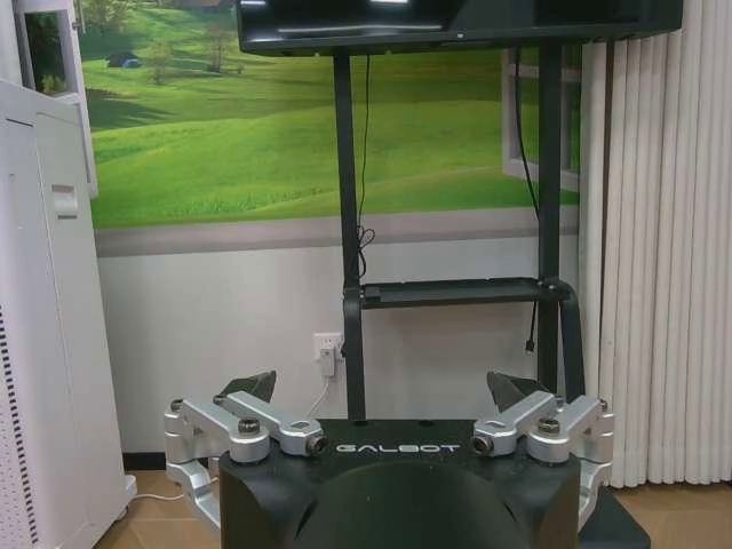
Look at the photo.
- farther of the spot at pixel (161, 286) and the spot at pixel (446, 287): spot at pixel (161, 286)
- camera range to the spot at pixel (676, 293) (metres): 1.13
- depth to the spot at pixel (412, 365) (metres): 1.34
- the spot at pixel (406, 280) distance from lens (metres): 1.31
